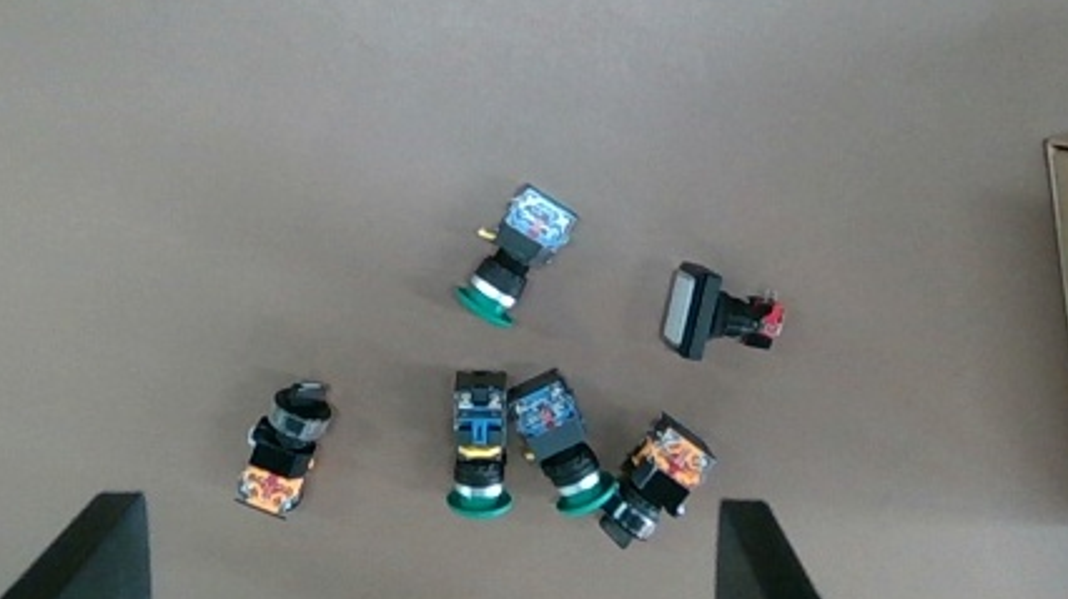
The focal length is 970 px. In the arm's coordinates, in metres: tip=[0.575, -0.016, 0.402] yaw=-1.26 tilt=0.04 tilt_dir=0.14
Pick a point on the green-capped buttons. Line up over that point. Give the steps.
Green-capped buttons: pixel (482, 434)
Going straight down, the gripper lands at: (478, 221)
Error right in the picture ≈ 0.000 m
Error up in the picture ≈ -0.117 m
Picture right, in the arm's axes = (cos(yaw), sin(yaw)) = (cos(-1.26), sin(-1.26)) = (0.306, -0.952)
Picture up, in the arm's axes = (-sin(yaw), cos(yaw)) = (0.952, 0.306)
Move = error right × picture right + error up × picture up = 0.000 × (0.306, -0.952) + (-0.117) × (0.952, 0.306) = (-0.111, -0.036) m
Target = tip + move = (0.575, -0.016) + (-0.111, -0.036) = (0.464, -0.052) m
Length of the move = √((-0.111)² + (-0.036)²) = 0.117 m
Lined up before moving (within 0.02 m)? 0.117 ≥ 0.02, so no
